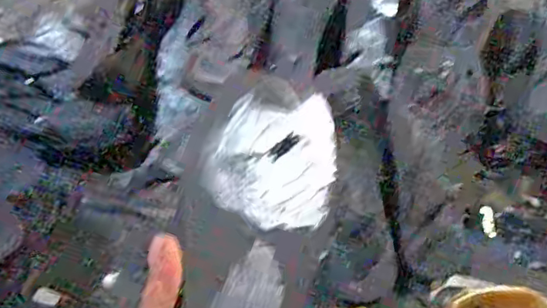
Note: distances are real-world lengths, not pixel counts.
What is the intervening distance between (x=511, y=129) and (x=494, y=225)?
0.12m

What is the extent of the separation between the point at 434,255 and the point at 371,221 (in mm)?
74

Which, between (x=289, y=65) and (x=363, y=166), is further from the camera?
(x=289, y=65)

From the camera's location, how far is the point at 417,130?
603 millimetres

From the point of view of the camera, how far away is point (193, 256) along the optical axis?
1.009 ft

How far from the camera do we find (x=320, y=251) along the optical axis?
347mm

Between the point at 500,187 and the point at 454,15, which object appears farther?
the point at 454,15

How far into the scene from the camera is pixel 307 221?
13.62 inches

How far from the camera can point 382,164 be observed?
1.911 feet

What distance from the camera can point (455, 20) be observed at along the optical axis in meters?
0.65

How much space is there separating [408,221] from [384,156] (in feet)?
0.25

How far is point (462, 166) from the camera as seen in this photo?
592 mm

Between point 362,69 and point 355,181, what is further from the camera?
point 362,69

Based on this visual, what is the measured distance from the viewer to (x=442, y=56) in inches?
25.20

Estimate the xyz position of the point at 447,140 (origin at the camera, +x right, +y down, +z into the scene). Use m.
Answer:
(0.199, -0.014, 0.600)

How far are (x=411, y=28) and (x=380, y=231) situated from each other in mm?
269

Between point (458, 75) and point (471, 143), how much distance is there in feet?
0.29

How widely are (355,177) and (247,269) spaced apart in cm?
27.3

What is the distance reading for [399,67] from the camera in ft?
2.10

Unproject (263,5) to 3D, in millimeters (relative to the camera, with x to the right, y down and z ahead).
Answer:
(-11, -191, 699)

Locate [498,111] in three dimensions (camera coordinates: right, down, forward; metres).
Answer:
(0.267, -0.049, 0.610)
